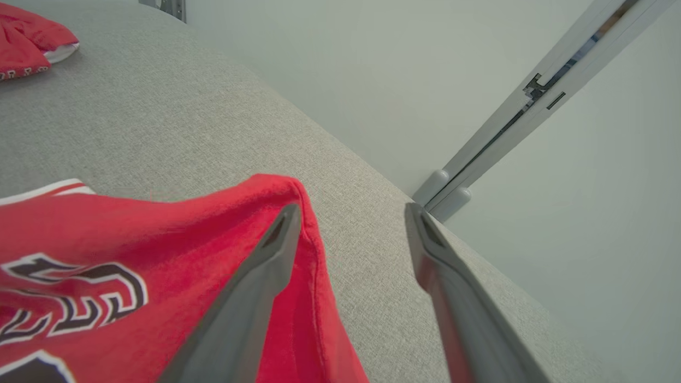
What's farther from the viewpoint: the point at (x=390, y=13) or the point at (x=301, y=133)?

point at (x=390, y=13)

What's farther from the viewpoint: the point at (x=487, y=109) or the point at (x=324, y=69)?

point at (x=324, y=69)

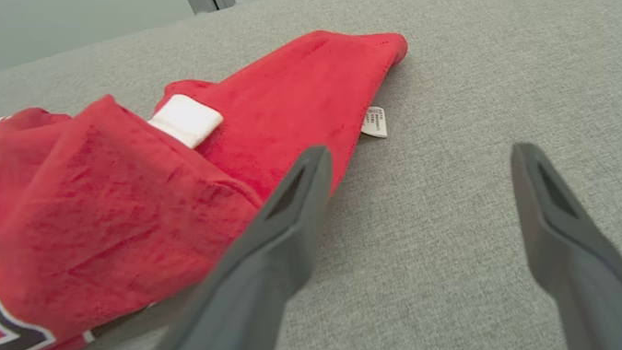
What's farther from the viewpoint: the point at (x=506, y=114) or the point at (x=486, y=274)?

point at (x=506, y=114)

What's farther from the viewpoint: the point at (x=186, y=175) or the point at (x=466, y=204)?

point at (x=466, y=204)

